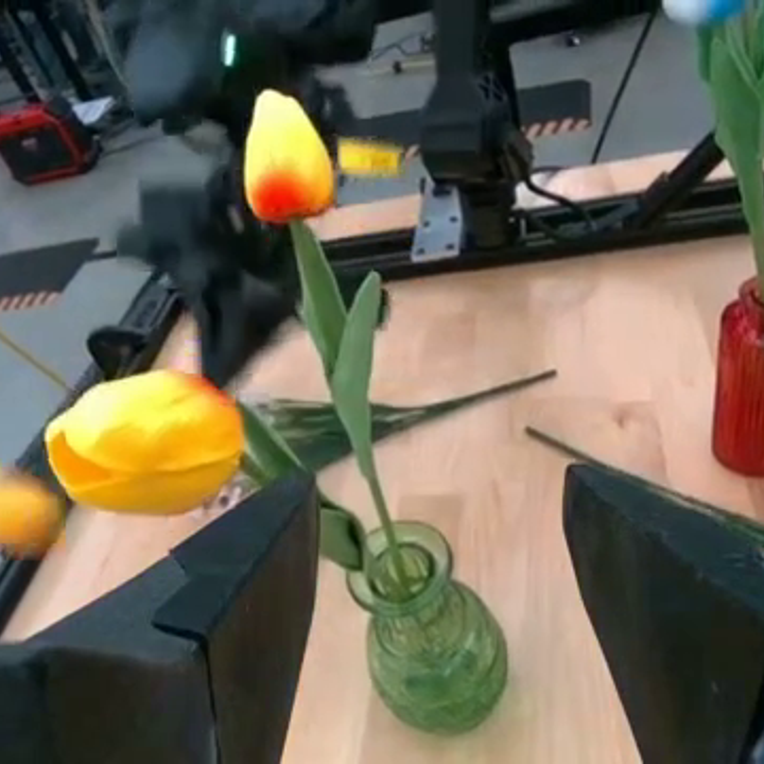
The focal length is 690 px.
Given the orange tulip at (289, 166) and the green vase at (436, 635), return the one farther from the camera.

The green vase

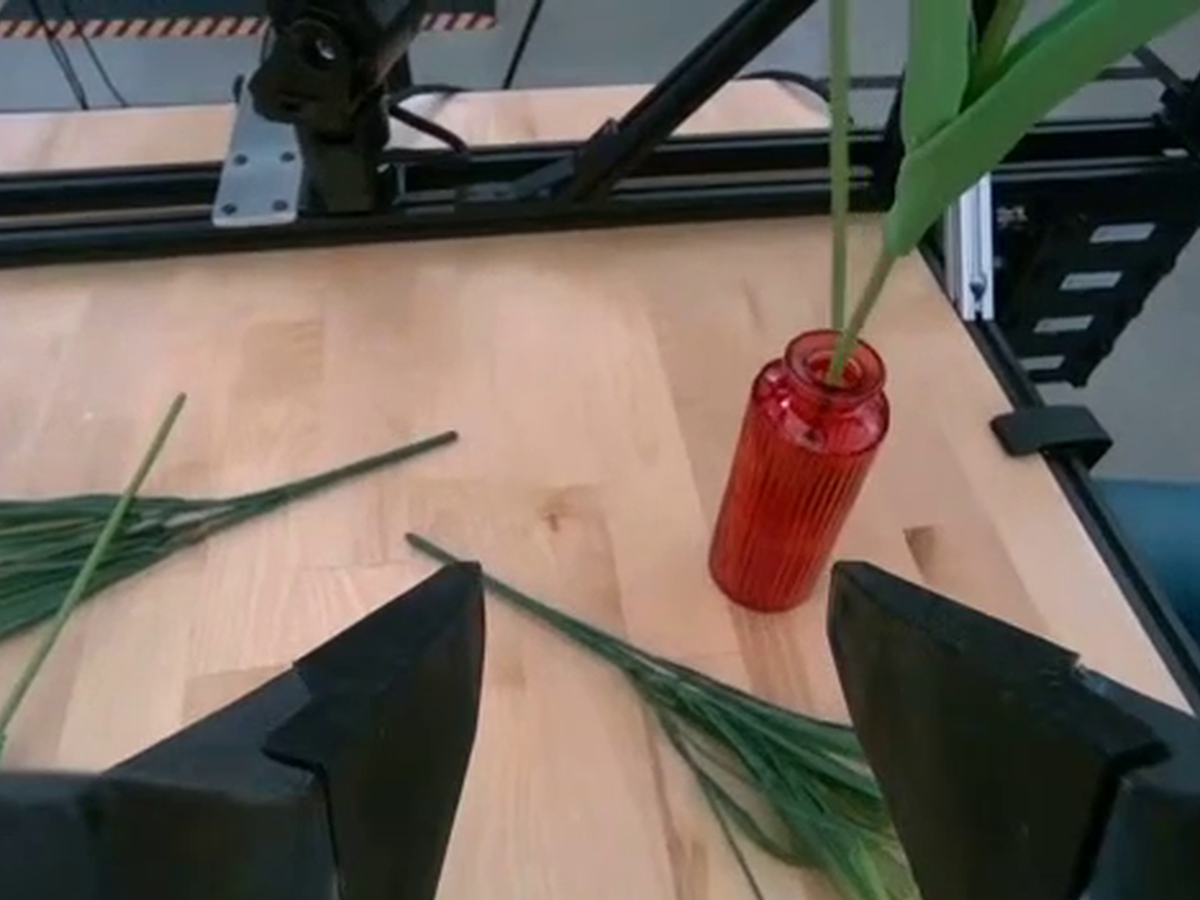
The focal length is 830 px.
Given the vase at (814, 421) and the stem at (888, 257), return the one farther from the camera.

The vase

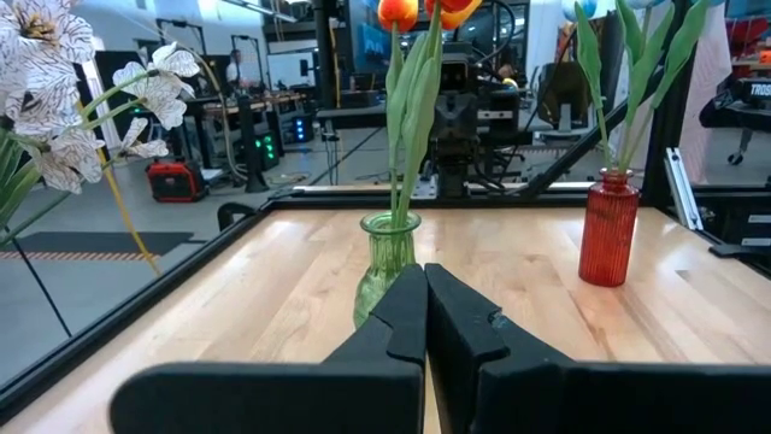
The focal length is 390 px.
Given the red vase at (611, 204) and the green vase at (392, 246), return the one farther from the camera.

The red vase

